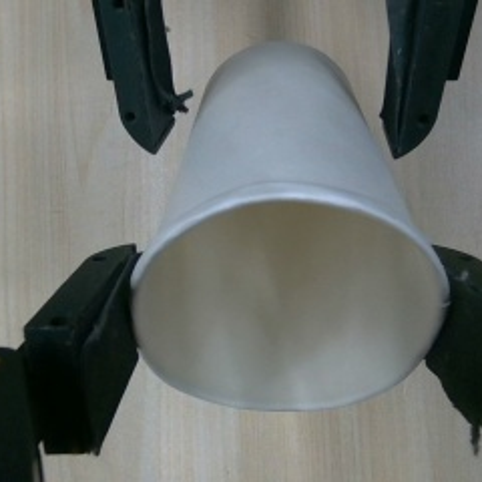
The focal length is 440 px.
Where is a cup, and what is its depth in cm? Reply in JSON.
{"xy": [328, 342], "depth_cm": 9.3}
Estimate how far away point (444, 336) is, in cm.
8.3
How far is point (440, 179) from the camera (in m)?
0.19
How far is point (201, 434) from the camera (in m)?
0.19
